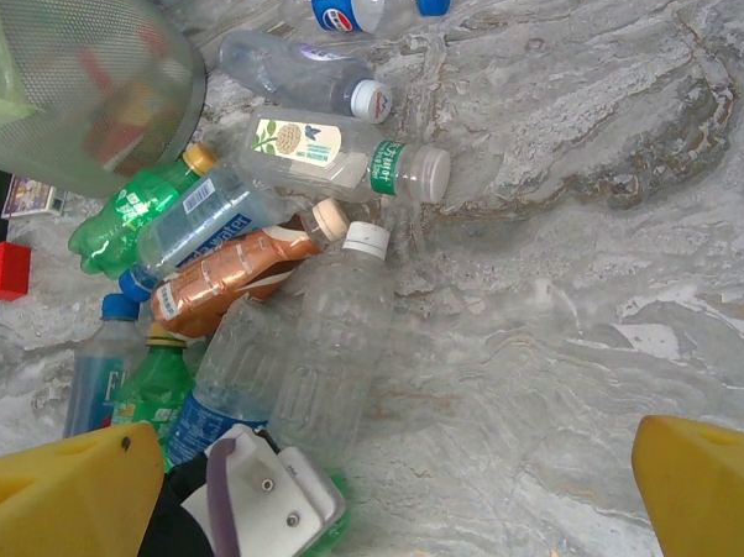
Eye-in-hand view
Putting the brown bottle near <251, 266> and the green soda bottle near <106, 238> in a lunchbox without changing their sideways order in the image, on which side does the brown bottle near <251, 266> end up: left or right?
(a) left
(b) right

b

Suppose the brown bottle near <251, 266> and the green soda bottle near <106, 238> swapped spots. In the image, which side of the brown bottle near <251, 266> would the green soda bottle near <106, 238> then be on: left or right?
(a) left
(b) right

b

